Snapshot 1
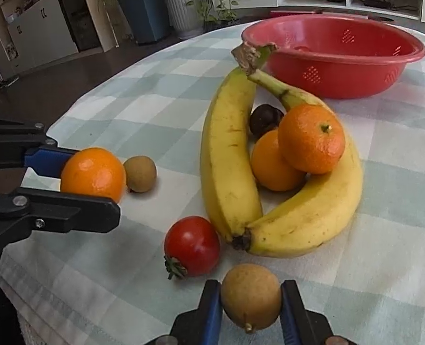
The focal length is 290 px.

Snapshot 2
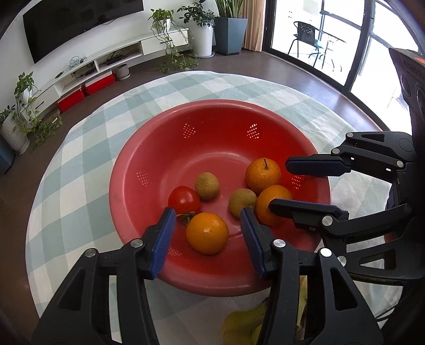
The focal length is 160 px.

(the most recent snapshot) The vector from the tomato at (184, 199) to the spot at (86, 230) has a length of 13.4 centimetres.
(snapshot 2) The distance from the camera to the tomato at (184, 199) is 14.5 centimetres.
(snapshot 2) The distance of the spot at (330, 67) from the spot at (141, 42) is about 243.3 centimetres.
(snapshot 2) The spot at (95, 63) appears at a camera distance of 106.3 centimetres.
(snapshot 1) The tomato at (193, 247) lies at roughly 14.3 centimetres from the camera.
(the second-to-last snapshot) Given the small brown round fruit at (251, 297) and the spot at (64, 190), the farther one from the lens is the spot at (64, 190).
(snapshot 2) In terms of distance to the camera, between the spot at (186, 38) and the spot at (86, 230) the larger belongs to the spot at (186, 38).
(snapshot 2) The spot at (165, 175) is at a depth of 18.2 centimetres.
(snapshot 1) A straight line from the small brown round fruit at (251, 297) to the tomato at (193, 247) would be 5.1 centimetres long.
